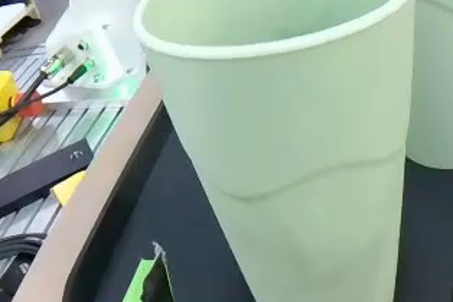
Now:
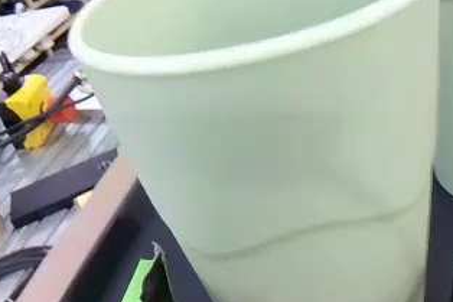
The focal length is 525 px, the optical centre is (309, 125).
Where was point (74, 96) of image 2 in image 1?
[40, 90]
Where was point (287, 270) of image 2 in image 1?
[309, 207]
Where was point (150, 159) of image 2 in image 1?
[210, 123]
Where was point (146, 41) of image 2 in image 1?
[180, 34]
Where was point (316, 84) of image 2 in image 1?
[342, 63]
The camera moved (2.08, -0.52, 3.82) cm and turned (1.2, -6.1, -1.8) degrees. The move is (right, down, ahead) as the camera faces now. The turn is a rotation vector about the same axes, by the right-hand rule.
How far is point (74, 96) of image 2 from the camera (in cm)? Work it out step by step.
Match in image 1: (40, 90)
Lens distortion: too large to triangulate
Depth ≈ 68.3 cm
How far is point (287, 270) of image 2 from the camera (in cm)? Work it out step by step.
Match in image 1: (309, 207)
Lens distortion: small
Corrected for the turn = (309, 207) rotated by (-1.2, 6.1, 1.8) degrees = (362, 220)
Disparity in x = 362 - 287 = 75 px
Pixels from centre = 362 - 309 = 53 px
Depth = (focal length × move right - pixels from centre × move ahead) / disparity = (525 × 2.08 - 53 × 3.82) / 75 = (1092 - 202.46) / 75 = 889.54 / 75 = 11.9 cm
